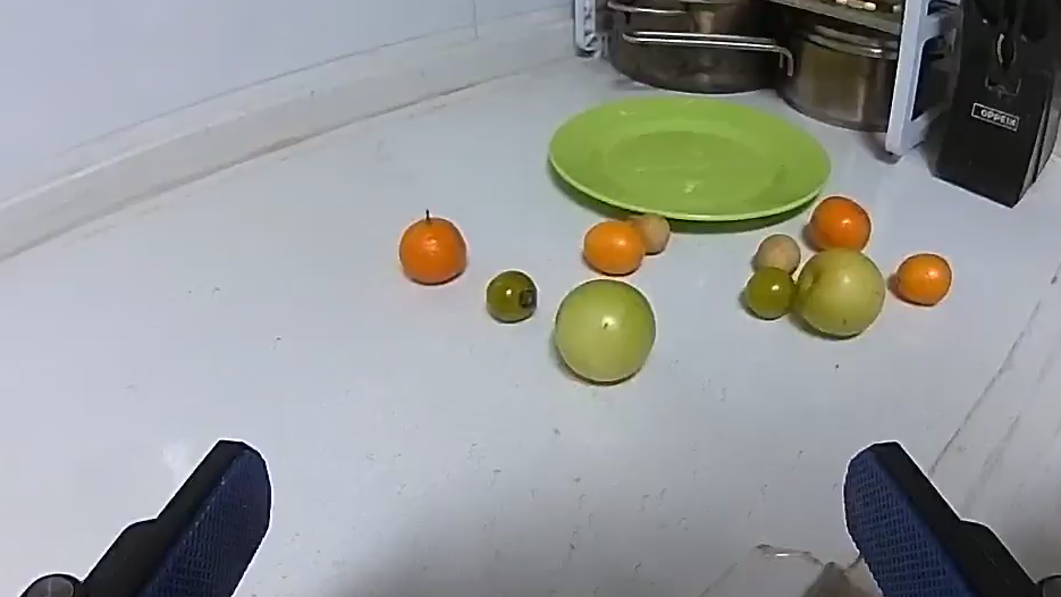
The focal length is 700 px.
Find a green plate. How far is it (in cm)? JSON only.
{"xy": [668, 157], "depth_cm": 56.1}
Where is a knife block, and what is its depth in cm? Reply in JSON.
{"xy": [1003, 115], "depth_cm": 47.4}
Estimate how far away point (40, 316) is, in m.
0.40
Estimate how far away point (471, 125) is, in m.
0.64
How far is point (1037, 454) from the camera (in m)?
0.28
